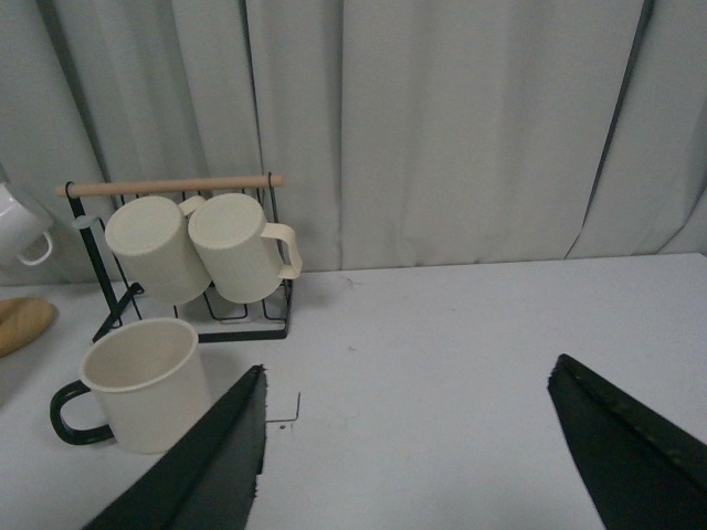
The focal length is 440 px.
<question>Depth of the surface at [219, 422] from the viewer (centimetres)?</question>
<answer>7.8 cm</answer>
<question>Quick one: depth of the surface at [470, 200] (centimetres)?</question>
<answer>59.1 cm</answer>
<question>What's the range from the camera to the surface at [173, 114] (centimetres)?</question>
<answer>49.9 cm</answer>
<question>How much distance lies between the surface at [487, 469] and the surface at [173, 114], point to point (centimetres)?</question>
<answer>48.9 cm</answer>
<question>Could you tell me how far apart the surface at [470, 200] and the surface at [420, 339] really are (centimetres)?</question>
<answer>20.5 cm</answer>
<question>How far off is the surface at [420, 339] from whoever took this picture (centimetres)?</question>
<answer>51.9 cm</answer>
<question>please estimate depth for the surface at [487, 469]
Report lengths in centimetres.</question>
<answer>36.8 cm</answer>
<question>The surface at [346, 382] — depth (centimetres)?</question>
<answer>46.1 cm</answer>
